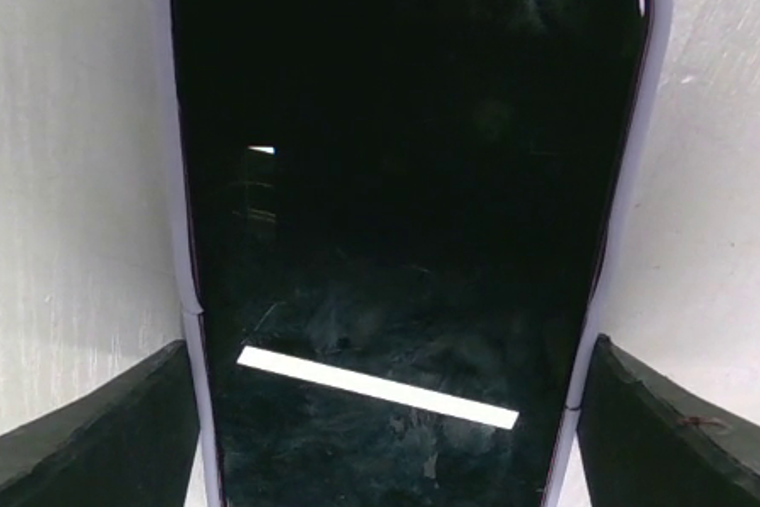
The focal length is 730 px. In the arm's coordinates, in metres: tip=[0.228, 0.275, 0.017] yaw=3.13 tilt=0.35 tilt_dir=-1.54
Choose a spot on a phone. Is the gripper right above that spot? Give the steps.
Phone: pixel (413, 39)
Going straight down, the gripper lands at: (389, 350)
Offset right in the image ~ 0.004 m
Offset up in the image ~ 0.064 m
Image right, in the arm's axes = (cos(yaw), sin(yaw)) = (cos(3.13), sin(3.13)) = (-1.000, 0.012)
Image up, in the arm's axes = (-sin(yaw), cos(yaw)) = (-0.012, -1.000)
Move = offset right * image right + offset up * image up = 0.004 * (-1.000, 0.012) + 0.064 * (-0.012, -1.000) = (-0.005, -0.064) m
Goal = tip + move = (0.228, 0.275) + (-0.005, -0.064) = (0.223, 0.211) m
Length of the move = sqrt((-0.005)**2 + (-0.064)**2) = 0.064 m
Lined up (within 0.02 m)? 0.064 >= 0.02, so no
